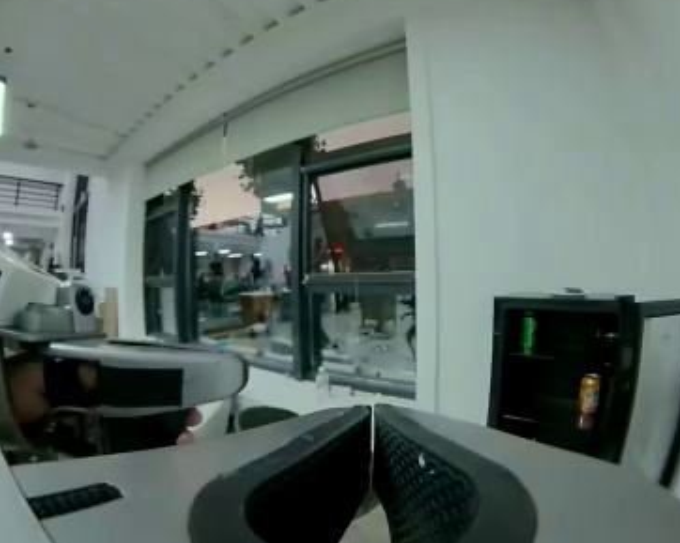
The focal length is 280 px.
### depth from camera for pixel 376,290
1.66 m

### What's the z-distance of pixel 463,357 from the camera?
1.13 m

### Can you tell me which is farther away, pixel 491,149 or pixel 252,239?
Pixel 252,239

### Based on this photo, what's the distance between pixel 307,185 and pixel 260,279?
0.85 m

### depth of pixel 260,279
2.29 m

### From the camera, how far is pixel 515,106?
1.01 m

